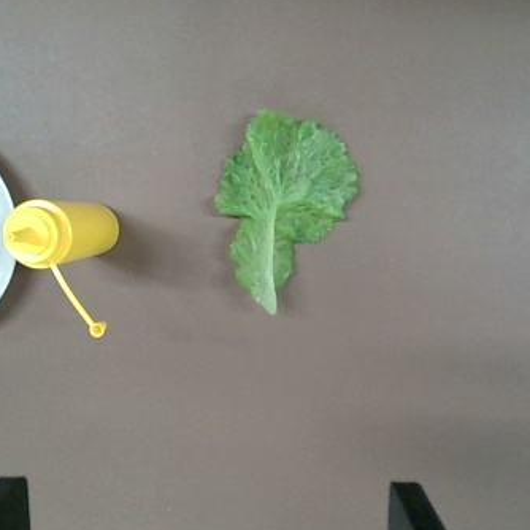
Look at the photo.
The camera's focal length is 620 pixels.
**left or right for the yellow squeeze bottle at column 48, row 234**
left

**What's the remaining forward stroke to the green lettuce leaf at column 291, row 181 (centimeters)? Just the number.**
38.4

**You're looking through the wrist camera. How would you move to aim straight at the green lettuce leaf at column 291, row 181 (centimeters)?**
right by 4.6 and up by 9.4

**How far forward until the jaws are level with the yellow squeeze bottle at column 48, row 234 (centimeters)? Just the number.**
26.0

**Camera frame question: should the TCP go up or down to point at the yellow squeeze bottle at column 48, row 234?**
up

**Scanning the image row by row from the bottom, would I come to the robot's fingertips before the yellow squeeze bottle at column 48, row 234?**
yes

